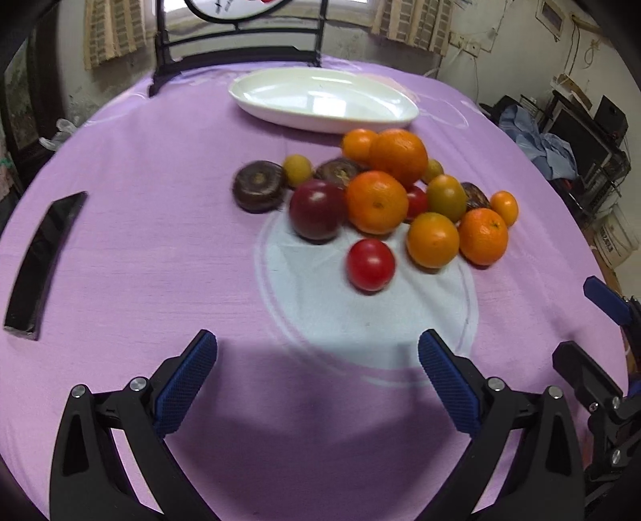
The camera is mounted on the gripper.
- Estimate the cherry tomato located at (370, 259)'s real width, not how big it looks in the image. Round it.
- approx. 3 cm
